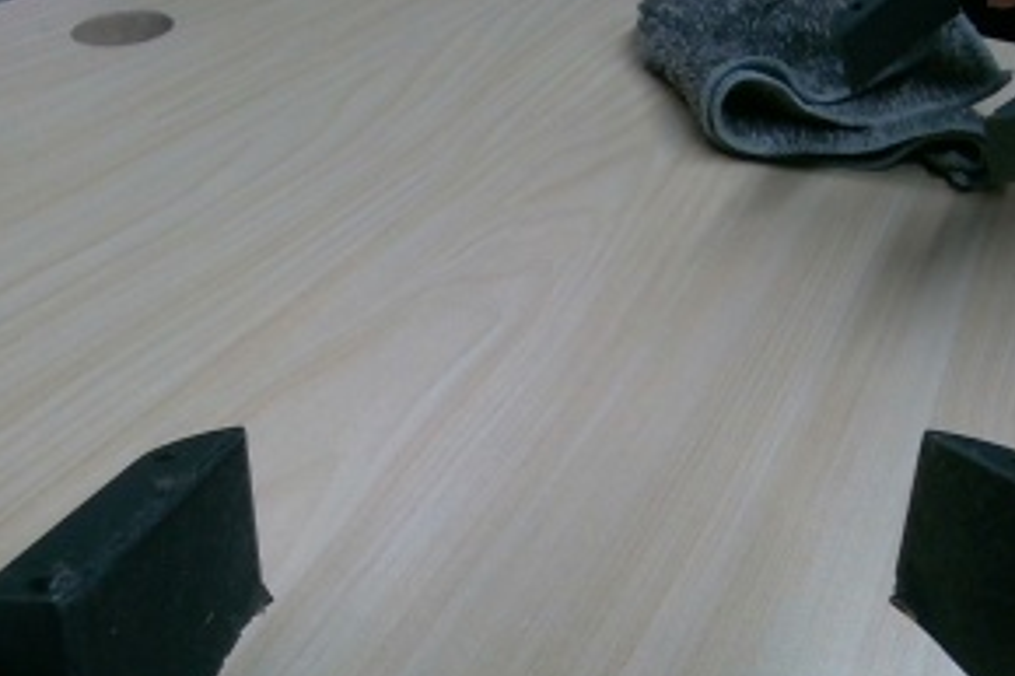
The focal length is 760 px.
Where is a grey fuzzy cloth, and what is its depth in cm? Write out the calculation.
Position in the image: (901, 124)
Edges: (641, 52), (977, 101)
Apparent size = sqrt((977 - 641)**2 + (101 - 52)**2) = 340 px
Real size ~ 14.7 cm
Depth = focal length * real size / apparent size = 760 * 14.7 / 340 = 32.9 cm
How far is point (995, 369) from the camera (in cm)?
22.5
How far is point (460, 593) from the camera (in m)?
0.172
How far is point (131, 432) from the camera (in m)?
0.203
